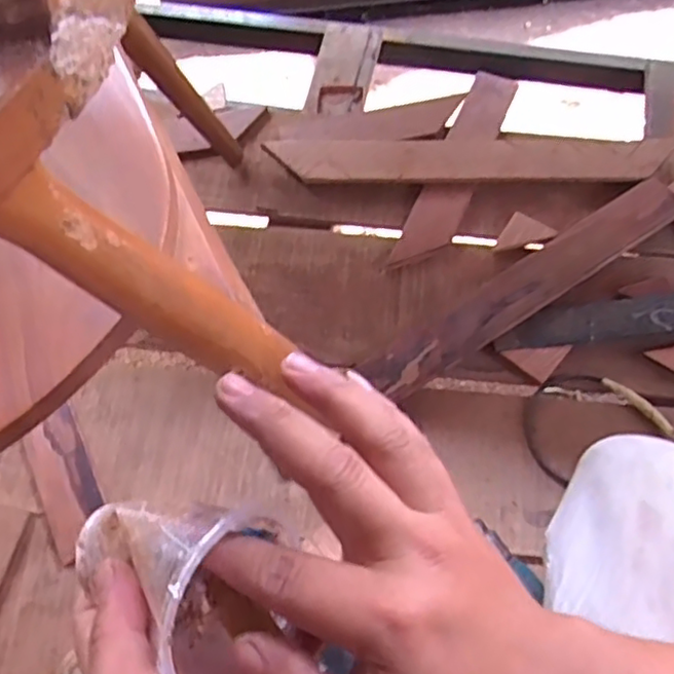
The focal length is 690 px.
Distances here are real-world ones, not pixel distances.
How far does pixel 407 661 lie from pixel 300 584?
0.042 meters

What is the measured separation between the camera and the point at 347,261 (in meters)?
0.896

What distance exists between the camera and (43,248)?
0.256 metres

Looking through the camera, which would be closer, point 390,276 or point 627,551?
point 627,551

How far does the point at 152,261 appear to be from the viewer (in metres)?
0.299

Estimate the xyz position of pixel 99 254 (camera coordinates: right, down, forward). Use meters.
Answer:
(-0.094, -0.033, 0.272)

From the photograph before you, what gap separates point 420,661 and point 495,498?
577mm

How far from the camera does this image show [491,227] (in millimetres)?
905

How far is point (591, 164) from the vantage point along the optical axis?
0.884 metres

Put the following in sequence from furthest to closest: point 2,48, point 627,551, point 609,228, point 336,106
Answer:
1. point 336,106
2. point 609,228
3. point 627,551
4. point 2,48

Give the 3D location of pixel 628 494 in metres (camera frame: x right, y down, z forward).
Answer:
(0.216, 0.116, 0.513)

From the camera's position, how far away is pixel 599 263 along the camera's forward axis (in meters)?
0.862

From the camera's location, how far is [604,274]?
860 mm

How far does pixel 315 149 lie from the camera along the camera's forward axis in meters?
0.950

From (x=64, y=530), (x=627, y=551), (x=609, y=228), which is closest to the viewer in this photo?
(x=627, y=551)

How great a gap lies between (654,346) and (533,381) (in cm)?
15.0

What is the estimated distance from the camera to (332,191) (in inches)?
36.84

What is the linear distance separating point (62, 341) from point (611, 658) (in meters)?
0.311

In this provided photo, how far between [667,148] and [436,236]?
0.347 meters

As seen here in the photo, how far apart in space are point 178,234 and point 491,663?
1.026ft

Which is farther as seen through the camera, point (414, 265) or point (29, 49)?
point (414, 265)

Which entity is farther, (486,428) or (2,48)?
(486,428)

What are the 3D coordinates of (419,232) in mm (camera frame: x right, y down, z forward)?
(109, -137, 896)
